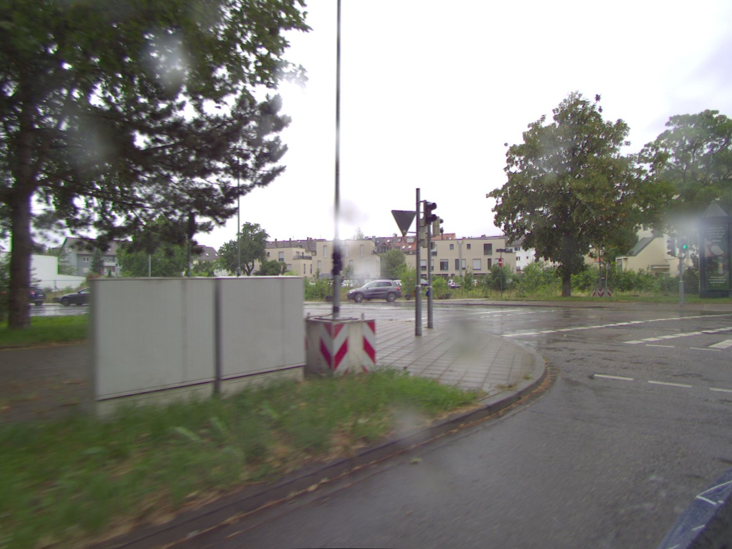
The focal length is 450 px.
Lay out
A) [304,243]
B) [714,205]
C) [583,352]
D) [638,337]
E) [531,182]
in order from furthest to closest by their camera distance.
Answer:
[531,182] → [714,205] → [638,337] → [583,352] → [304,243]

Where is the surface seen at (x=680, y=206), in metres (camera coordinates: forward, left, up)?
(26.89, -17.95, 3.78)

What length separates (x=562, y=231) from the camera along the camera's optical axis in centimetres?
2950

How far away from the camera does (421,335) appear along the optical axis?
10.4 meters

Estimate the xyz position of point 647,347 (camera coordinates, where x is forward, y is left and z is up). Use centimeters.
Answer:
(924, -553, -139)

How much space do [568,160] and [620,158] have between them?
3258mm

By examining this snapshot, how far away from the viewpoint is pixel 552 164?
30145mm

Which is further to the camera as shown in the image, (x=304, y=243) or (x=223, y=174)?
(x=223, y=174)

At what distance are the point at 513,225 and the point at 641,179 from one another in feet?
25.9

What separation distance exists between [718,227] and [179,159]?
28.1 metres

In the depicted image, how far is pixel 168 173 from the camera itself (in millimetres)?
12108

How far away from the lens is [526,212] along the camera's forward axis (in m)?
28.1

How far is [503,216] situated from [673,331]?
68.9ft

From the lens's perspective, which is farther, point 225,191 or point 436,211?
point 225,191

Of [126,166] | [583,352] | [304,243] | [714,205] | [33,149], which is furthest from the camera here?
[714,205]

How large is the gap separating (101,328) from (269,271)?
6.17ft

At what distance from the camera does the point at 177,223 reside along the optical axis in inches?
518

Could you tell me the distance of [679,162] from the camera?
31097 mm

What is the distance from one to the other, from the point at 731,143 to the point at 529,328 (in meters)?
28.0

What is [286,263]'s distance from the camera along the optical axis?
5.80 meters

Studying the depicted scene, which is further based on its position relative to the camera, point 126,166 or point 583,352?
point 126,166

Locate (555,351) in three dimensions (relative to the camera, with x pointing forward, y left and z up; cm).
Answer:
(878, -357, -140)

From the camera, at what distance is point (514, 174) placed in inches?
1181
